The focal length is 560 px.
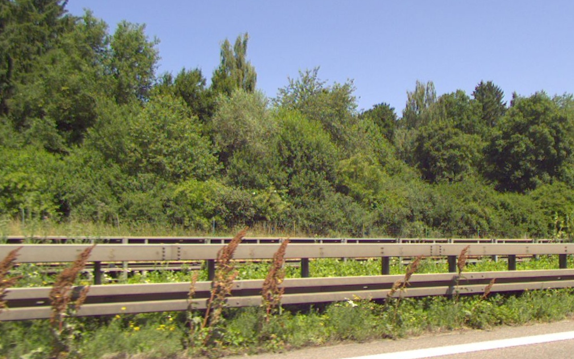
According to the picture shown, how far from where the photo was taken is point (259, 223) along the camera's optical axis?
37.5 metres

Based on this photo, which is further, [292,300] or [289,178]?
[289,178]

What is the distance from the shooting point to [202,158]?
37421mm

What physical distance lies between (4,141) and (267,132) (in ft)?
63.3

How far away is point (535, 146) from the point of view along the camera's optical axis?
63.4 meters

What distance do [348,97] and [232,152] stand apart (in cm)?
1942

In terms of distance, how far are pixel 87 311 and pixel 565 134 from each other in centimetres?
6880

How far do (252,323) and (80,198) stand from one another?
31.1 m

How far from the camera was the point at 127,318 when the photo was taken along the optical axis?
603 centimetres

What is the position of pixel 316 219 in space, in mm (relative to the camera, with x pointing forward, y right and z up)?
(38022, 2011, -2641)

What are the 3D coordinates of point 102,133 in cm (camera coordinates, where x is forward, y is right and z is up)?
(3820, -1240, 292)

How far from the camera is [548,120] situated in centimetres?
6434

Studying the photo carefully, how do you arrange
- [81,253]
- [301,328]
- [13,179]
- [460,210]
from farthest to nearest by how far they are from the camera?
[460,210] → [13,179] → [301,328] → [81,253]

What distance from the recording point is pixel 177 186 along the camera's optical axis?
1358 inches

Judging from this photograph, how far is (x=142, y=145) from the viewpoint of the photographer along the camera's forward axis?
121ft

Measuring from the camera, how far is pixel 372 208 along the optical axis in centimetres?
4075

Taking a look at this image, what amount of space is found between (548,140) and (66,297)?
216 ft

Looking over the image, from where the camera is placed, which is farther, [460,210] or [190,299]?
[460,210]

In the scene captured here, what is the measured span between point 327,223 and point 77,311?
33.8 metres

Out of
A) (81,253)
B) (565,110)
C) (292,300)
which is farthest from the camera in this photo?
(565,110)

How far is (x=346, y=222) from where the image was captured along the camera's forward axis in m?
38.7

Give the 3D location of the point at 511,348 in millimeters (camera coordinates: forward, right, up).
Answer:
(6250, 2574, -1853)

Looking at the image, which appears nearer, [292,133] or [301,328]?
[301,328]
